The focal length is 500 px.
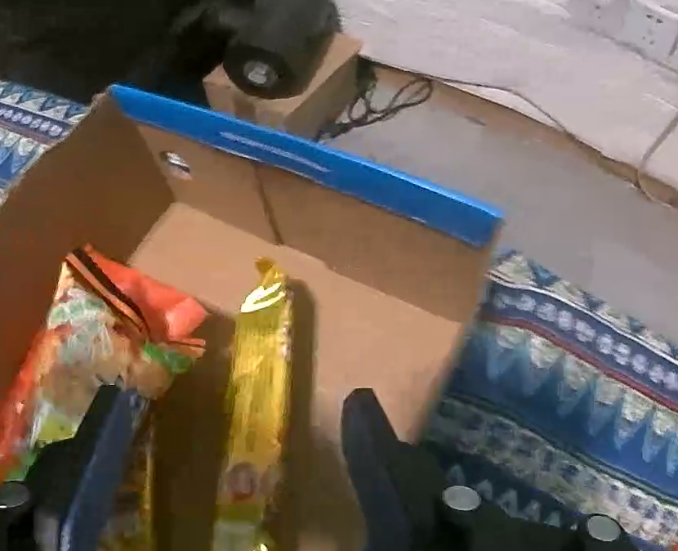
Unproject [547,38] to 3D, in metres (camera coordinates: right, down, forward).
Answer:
(0.339, -0.356, 0.674)

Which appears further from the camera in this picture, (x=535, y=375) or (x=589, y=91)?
(x=589, y=91)

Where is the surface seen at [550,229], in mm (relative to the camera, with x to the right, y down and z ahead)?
(346, -72, 767)

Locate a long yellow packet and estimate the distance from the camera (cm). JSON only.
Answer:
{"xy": [256, 400], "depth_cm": 23.6}

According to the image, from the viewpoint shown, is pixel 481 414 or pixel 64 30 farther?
pixel 64 30

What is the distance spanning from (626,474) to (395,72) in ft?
2.704

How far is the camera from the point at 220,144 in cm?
24.8

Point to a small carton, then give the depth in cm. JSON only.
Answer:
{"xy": [307, 109], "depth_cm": 77.1}

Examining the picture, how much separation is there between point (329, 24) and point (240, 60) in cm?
20.0

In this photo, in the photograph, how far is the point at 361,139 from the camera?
853 millimetres

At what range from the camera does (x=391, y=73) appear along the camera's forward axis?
2.972 ft

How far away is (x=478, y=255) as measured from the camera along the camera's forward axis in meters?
0.221

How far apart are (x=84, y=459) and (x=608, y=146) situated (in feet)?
2.993

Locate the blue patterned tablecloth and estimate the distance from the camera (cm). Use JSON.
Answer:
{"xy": [582, 400], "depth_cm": 26.3}

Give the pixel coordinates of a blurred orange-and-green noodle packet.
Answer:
(92, 351)

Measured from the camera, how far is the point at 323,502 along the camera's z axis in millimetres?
252

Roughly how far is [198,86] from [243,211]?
561mm

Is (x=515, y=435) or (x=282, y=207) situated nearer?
(x=515, y=435)

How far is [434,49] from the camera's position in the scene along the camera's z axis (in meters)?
0.802

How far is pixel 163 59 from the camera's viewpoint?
2.196ft

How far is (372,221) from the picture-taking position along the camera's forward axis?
0.245 m
